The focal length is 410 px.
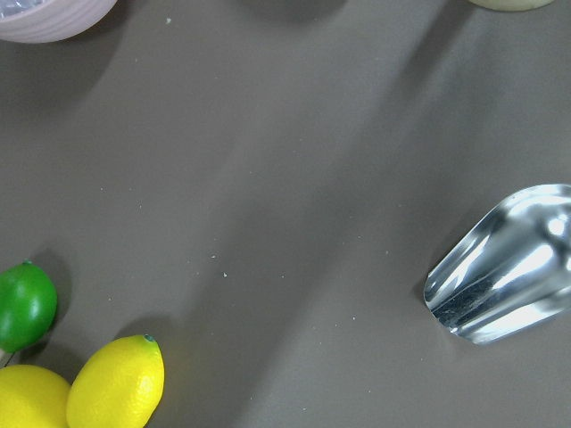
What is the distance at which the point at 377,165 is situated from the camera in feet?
1.209

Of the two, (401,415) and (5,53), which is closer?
(401,415)

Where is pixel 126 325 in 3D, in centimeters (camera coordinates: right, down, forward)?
(-14.5, 10.2, 37.2)

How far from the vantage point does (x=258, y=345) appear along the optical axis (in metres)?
0.362

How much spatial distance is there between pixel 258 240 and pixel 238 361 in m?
0.108

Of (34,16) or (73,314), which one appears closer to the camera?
(34,16)

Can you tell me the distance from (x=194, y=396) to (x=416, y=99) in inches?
12.97

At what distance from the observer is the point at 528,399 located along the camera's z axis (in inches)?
13.44

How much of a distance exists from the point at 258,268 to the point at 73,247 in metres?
0.174

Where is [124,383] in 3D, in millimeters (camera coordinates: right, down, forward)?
(-126, 133, 320)

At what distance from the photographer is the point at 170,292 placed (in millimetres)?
372

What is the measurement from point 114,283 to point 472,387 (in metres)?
0.325

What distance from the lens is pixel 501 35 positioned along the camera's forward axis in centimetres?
37.2

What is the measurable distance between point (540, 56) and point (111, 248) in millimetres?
425

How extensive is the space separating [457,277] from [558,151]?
144mm

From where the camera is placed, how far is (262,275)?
36.7cm

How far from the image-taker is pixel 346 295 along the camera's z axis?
0.360 m

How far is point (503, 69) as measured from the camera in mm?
369

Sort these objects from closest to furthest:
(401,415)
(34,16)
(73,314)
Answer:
1. (34,16)
2. (401,415)
3. (73,314)

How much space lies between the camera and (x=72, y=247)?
382 millimetres

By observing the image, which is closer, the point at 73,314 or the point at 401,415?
the point at 401,415

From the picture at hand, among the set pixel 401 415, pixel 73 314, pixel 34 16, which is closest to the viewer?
pixel 34 16

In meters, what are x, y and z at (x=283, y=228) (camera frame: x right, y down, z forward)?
(-0.003, 0.014, 0.370)
